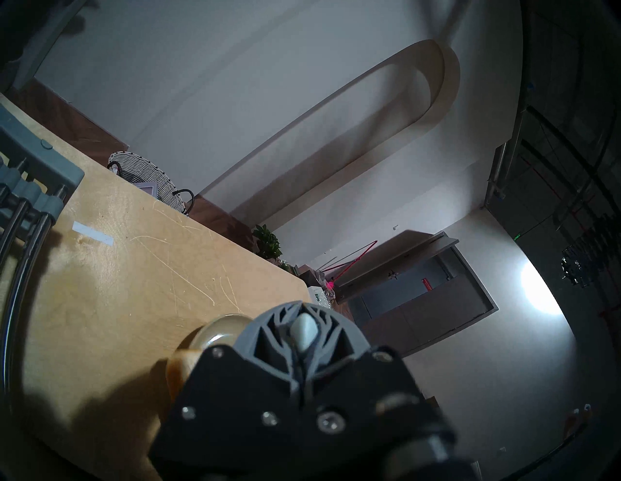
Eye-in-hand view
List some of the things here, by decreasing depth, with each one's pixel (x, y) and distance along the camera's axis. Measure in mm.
gray door: [422, 321]; 3669 mm
green potted plant: [268, 244]; 1973 mm
woven basket: [134, 168]; 969 mm
beige bowl: [225, 329]; 286 mm
white paper strip: [77, 227]; 194 mm

